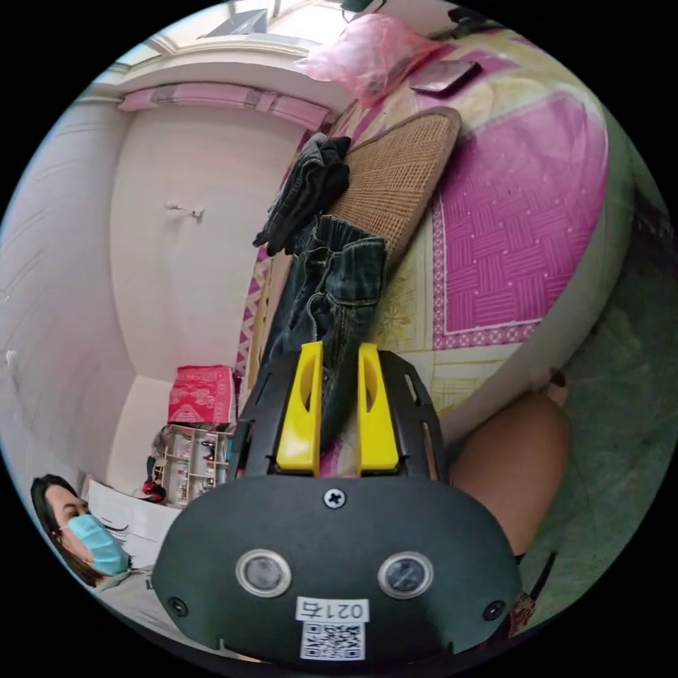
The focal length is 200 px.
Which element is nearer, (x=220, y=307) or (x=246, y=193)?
(x=246, y=193)

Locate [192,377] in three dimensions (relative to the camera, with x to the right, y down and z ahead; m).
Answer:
(-2.701, 0.594, 2.966)

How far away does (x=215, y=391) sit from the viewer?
9.815 feet

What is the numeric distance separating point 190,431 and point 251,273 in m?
2.822

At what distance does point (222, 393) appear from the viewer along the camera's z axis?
301.9cm

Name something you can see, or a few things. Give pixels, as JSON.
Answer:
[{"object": "dark garment", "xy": [307, 187]}, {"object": "jeans", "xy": [332, 282]}]

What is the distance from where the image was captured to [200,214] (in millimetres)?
1612

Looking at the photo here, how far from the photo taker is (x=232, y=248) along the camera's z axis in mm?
2018

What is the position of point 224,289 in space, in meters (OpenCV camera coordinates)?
(-1.575, -0.733, 2.325)

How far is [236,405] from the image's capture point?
10.361ft

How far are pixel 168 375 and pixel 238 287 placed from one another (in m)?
2.591

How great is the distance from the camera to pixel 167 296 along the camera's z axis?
2.097 m

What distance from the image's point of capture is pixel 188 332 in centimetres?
259.0

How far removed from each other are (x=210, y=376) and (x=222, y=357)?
433 millimetres

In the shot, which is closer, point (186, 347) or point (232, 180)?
point (232, 180)

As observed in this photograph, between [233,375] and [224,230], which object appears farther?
[233,375]

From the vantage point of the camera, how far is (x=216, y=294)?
2346 millimetres

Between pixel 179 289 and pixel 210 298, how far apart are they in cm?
46.9
